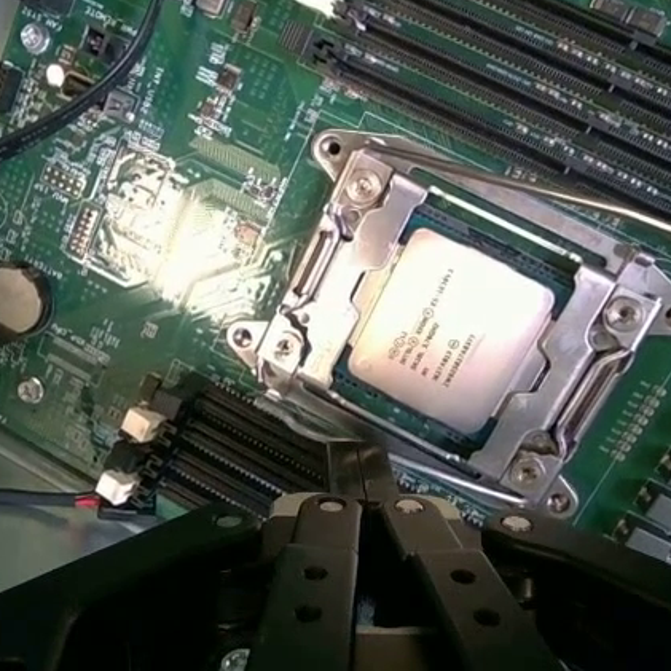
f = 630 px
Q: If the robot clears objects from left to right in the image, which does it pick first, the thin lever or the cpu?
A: the cpu
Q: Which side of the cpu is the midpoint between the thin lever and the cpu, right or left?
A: right
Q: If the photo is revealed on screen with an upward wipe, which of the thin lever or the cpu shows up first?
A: the cpu
